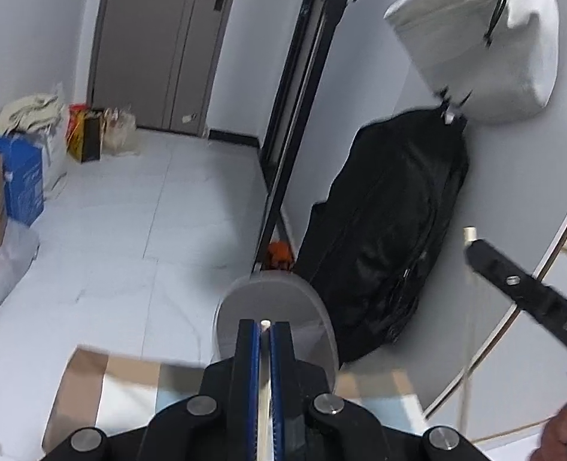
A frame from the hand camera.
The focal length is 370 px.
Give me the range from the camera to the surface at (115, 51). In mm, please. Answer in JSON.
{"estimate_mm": 2051}
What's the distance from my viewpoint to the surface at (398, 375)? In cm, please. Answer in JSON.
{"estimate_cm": 48.6}
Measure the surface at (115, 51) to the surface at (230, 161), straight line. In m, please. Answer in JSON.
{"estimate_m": 1.105}
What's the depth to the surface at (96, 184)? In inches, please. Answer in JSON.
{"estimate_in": 60.6}
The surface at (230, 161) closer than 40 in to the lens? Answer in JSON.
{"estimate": false}
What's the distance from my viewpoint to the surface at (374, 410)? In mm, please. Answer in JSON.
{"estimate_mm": 422}
